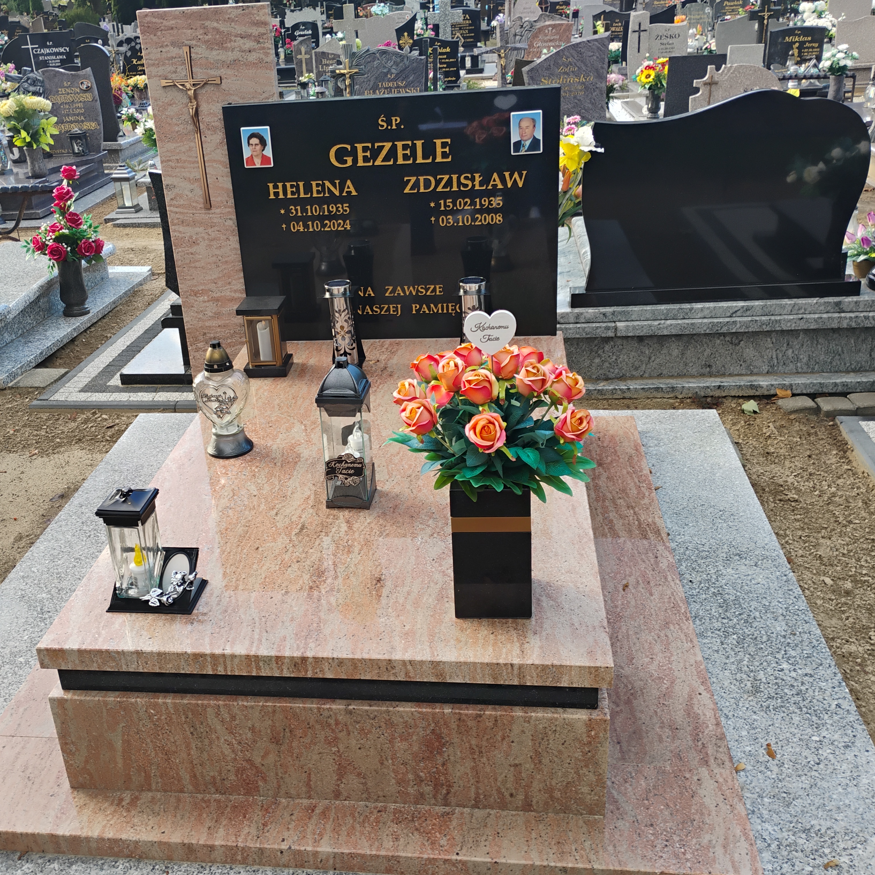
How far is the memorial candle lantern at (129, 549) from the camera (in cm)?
182.6
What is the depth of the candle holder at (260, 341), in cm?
287.3
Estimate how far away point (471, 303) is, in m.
2.83
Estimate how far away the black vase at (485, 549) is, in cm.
179.6
